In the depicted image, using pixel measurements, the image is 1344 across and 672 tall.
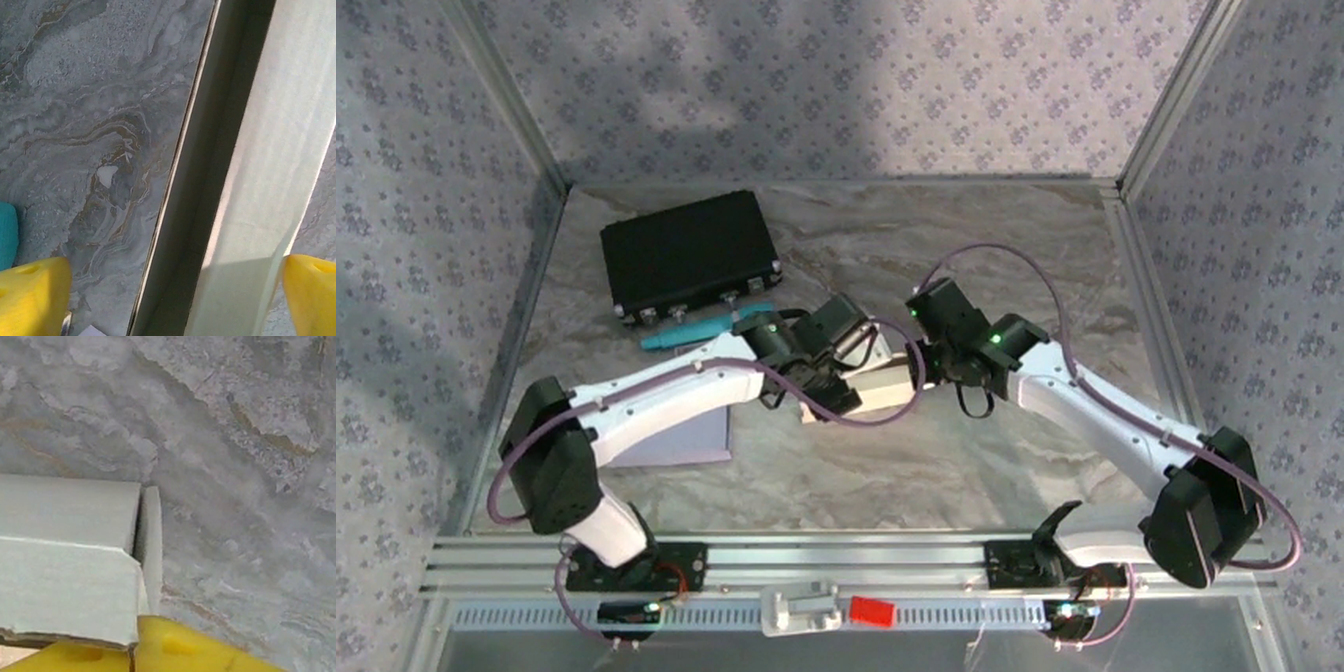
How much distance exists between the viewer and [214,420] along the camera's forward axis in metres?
0.23

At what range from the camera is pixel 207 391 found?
0.23 metres

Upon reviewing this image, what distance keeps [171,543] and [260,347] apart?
3.34 inches

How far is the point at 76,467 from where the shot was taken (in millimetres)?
229

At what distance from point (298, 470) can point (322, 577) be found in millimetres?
42

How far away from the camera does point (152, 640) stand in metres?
0.09

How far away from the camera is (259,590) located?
233mm

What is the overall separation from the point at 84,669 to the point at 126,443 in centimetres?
15.7

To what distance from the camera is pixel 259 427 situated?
0.23 m

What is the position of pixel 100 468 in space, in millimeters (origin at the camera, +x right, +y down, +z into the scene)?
(-27, -14, 229)

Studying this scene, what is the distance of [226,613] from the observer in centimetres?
23.3

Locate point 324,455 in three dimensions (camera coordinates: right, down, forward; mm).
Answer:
(61, -19, 230)

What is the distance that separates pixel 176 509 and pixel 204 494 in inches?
0.49

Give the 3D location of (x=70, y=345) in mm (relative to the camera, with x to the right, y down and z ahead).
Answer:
(-39, -63, 226)

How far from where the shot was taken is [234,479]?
230mm

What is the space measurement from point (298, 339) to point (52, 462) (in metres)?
0.11

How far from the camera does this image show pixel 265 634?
23.4 cm
